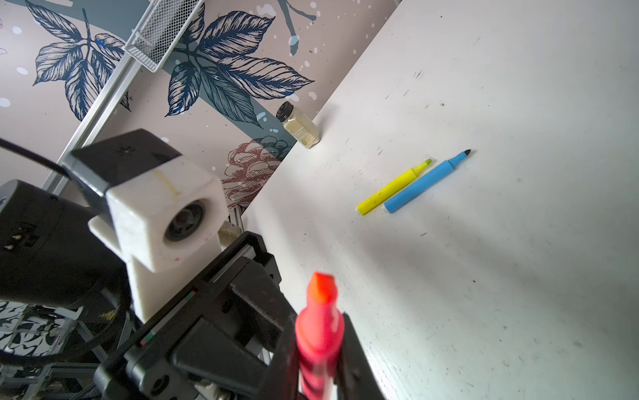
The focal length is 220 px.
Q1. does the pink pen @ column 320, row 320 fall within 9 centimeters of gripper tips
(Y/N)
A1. Y

